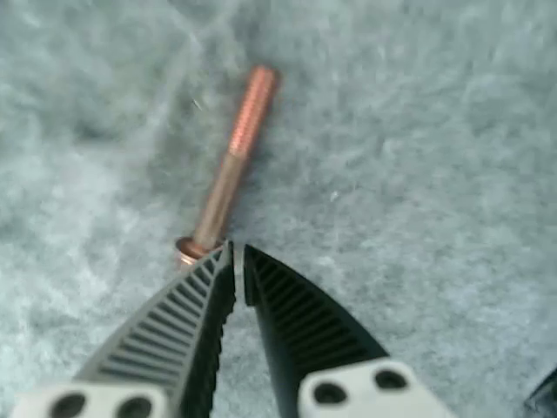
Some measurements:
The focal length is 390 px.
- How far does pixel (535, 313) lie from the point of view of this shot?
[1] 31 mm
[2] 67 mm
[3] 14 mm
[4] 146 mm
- 4
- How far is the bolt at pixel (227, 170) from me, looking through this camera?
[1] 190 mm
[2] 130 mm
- 2
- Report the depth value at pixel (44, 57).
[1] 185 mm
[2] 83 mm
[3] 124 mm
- 3
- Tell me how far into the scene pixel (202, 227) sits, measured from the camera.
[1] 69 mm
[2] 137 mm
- 2
